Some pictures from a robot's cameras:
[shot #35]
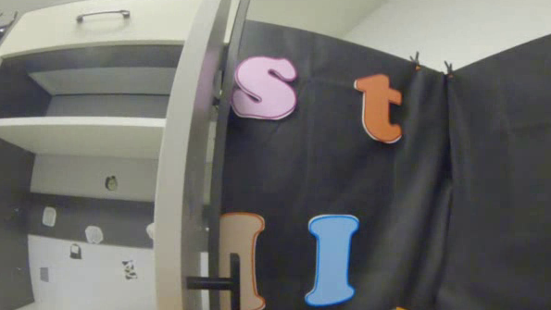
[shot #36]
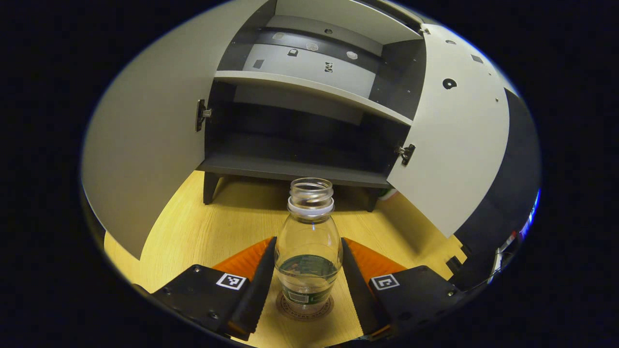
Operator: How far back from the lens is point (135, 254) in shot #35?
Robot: 56.6 cm
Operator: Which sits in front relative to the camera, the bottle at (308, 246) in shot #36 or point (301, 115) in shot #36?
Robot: The bottle at (308, 246) in shot #36
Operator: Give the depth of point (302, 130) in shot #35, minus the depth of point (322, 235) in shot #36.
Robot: 65.9 cm
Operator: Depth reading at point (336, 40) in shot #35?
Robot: 86.1 cm
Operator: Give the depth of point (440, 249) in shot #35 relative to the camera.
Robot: 76.3 cm
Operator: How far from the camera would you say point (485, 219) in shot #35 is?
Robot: 67.1 cm
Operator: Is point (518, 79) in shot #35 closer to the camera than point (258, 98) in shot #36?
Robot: No
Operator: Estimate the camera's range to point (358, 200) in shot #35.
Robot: 77.0 cm
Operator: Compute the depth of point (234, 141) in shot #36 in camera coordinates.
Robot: 35.3 cm
